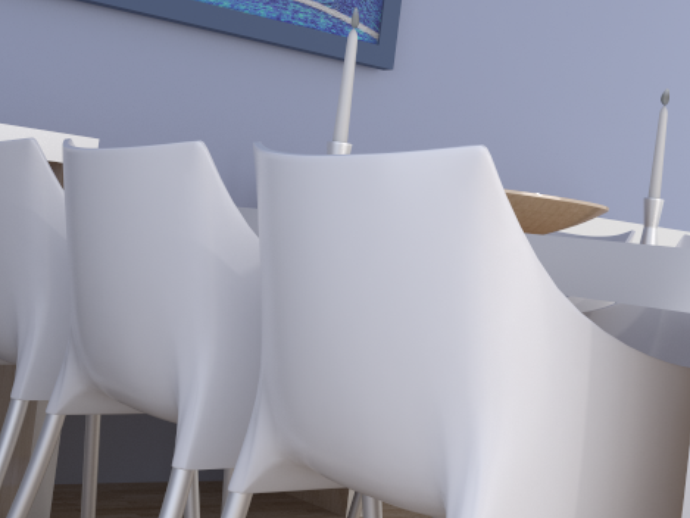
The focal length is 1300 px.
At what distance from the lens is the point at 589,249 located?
57.4 inches

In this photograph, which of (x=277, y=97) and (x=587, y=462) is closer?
(x=587, y=462)

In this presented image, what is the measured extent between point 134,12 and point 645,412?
226 cm

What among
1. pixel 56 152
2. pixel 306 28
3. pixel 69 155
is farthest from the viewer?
pixel 306 28

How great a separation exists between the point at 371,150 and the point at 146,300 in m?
2.09

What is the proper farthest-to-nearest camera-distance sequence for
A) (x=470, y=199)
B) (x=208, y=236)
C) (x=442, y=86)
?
1. (x=442, y=86)
2. (x=208, y=236)
3. (x=470, y=199)

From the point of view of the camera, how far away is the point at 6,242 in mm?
2254

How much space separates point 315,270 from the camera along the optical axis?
1.40m

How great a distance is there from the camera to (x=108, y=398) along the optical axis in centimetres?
212

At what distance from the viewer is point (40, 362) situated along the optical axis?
2.23 m

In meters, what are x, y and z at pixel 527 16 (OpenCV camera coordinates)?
(0.58, -0.78, 4.13)

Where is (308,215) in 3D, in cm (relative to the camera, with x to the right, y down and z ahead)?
(-4, -5, 140)

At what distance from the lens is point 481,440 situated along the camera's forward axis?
1.29 m

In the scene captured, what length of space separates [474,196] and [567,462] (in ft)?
0.98

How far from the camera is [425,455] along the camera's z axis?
1332 millimetres

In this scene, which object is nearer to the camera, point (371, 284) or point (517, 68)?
point (371, 284)

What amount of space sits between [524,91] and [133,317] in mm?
2547

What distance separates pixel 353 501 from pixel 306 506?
215 millimetres

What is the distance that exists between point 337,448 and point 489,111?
275cm

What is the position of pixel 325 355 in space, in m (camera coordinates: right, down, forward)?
(-0.02, 0.10, 1.41)

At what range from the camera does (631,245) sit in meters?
1.40

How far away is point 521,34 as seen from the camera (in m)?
4.12
